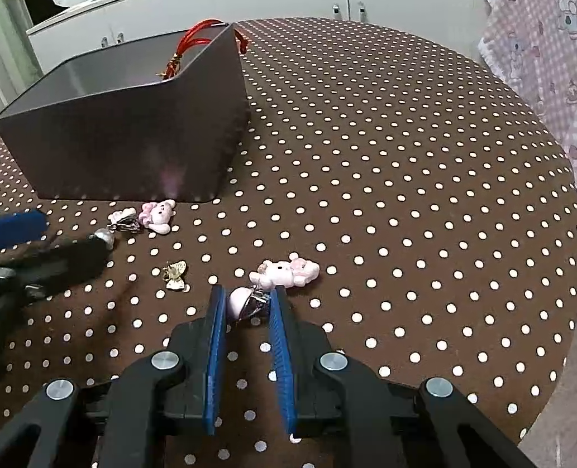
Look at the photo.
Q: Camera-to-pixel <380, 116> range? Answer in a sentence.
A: Measured from the camera, pixel <380, 116> is 21.0 cm away.
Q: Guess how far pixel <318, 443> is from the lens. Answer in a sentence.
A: From the lens, pixel <318, 443> is about 9.5 cm away.
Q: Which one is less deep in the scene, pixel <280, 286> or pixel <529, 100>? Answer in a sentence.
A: In this photo, of pixel <280, 286> and pixel <529, 100>, the one closer to the camera is pixel <280, 286>.
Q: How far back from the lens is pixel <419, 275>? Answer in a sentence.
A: Pixel <419, 275> has a depth from the camera of 13.2 cm.
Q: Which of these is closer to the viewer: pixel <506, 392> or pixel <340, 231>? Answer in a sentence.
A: Comparing pixel <506, 392> and pixel <340, 231>, the smaller distance from the camera belongs to pixel <506, 392>.
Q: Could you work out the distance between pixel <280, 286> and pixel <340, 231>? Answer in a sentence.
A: Pixel <280, 286> and pixel <340, 231> sit about 4.4 cm from each other.
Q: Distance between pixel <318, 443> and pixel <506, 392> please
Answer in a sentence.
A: Going straight from pixel <318, 443> to pixel <506, 392> covers 6.8 cm.
